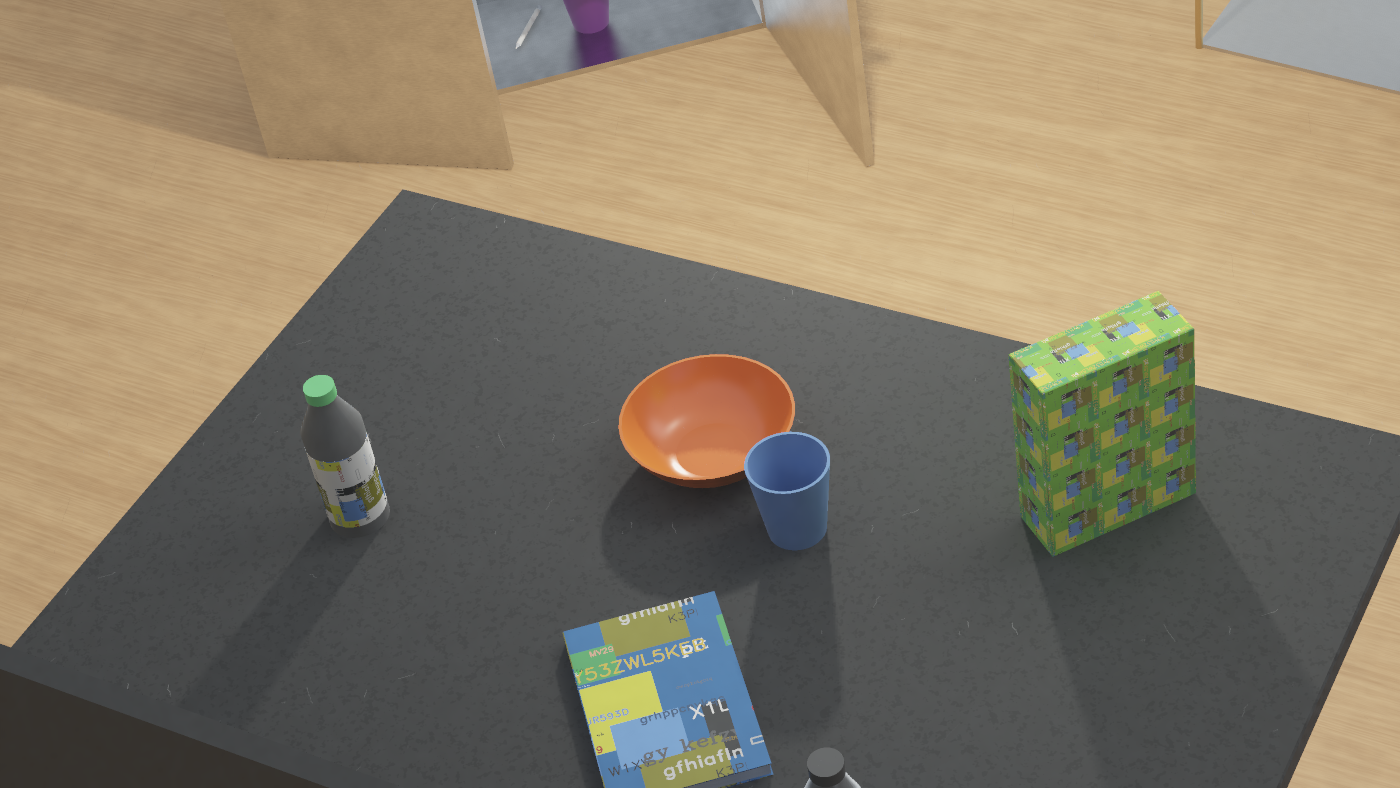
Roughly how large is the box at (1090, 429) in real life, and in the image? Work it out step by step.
Actual size ≈ 17.4 cm
Endpoints: (1016, 461), (1194, 385)
Size in the image = √((1194 − 1016)² + (461 − 385)²) = 194 px
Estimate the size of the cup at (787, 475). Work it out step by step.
Actual size ≈ 10.9 cm
Endpoints: (787, 432), (787, 548)
Size in the image = 548 − 432 = 116 px
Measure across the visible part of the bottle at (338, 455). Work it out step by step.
Actual size ≈ 5.9 cm
Endpoints: (311, 465), (370, 445)
Size in the image = √((370 − 311)² + (465 − 445)²) = 62 px
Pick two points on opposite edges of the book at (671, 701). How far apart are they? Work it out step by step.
Actual size ≈ 14.6 cm
Endpoints: (587, 725), (744, 682)
Size in the image = √((744 − 587)² + (725 − 682)²) = 163 px
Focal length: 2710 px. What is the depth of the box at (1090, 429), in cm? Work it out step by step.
Distance = focal length × actual size ÷ size in the image = 2710 × 17.4 ÷ 194 = 243.1 cm
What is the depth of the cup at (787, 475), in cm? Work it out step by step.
Distance = focal length × actual size ÷ size in the image = 2710 × 10.9 ÷ 116 = 254.6 cm
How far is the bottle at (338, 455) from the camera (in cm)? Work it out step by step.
Distance = focal length × actual size ÷ size in the image = 2710 × 5.9 ÷ 62 = 257.9 cm
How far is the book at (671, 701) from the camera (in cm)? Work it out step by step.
Distance = focal length × actual size ÷ size in the image = 2710 × 14.6 ÷ 163 = 242.7 cm
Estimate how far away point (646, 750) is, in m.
2.395
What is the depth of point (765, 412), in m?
2.680
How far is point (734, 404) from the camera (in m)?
2.702
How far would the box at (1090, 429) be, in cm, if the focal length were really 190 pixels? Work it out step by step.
Distance = focal length × actual size ÷ size in the image = 190 × 17.4 ÷ 194 = 17.0 cm
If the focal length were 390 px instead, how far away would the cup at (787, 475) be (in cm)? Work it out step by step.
Distance = focal length × actual size ÷ size in the image = 390 × 10.9 ÷ 116 = 36.6 cm
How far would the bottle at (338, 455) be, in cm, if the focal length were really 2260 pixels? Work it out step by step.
Distance = focal length × actual size ÷ size in the image = 2260 × 5.9 ÷ 62 = 215.1 cm
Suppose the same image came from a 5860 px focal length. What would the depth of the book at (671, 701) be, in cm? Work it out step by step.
Distance = focal length × actual size ÷ size in the image = 5860 × 14.6 ÷ 163 = 524.9 cm
